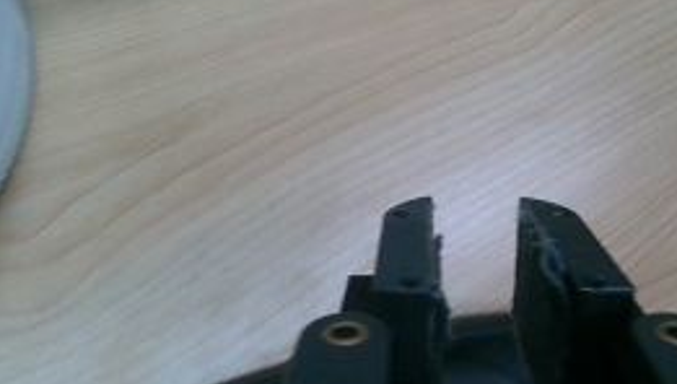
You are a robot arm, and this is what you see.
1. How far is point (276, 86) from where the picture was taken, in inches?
It's about 9.1 in away.
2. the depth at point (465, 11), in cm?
25.9 cm or so.
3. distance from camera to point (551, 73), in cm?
Maybe 24.5 cm.
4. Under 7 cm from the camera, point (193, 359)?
No
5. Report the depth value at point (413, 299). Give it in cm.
7.8 cm, roughly.
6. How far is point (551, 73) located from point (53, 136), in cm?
I get 19.8 cm.
